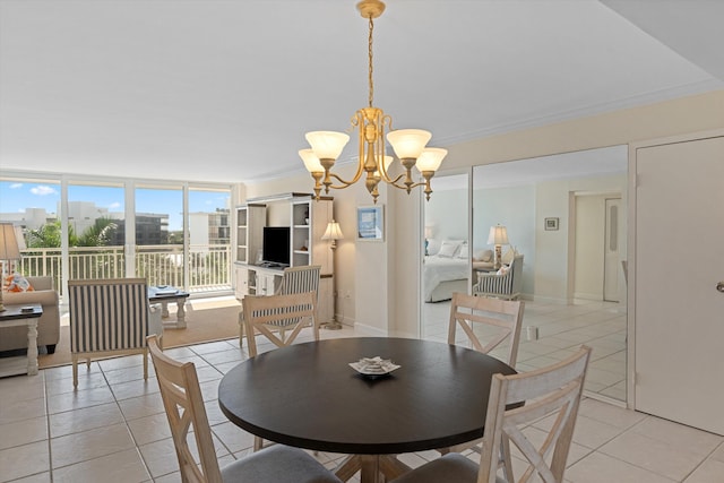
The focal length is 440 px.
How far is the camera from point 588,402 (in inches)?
137

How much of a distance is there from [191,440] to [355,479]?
1135mm

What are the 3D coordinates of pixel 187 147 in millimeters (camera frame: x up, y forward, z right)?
(1121, 5203, -2087)

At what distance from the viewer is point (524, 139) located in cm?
396

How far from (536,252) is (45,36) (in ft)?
12.8

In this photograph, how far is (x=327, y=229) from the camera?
19.7ft

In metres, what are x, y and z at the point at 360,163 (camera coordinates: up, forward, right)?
(0.41, 2.28, -0.01)

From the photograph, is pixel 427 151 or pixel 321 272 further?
pixel 321 272

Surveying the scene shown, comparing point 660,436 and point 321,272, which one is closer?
point 660,436

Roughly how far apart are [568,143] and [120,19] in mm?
3289

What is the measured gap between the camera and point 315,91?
10.3ft

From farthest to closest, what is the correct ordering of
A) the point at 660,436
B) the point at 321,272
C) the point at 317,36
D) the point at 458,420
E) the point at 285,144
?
the point at 321,272
the point at 285,144
the point at 660,436
the point at 317,36
the point at 458,420

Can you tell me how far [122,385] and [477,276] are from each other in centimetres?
346

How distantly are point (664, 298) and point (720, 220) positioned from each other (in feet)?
2.07

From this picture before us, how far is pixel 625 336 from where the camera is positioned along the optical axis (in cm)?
335

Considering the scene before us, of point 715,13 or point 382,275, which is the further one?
point 382,275

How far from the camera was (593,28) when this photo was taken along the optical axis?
7.04 ft

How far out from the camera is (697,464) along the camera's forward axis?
98.8 inches

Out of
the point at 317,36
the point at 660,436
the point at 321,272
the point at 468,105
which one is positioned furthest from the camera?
the point at 321,272

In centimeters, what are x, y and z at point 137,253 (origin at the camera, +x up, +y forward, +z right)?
(-23, 793, -408)

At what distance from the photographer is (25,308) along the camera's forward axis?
4223 millimetres

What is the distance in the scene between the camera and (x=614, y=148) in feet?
11.1

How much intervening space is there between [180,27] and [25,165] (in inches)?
234
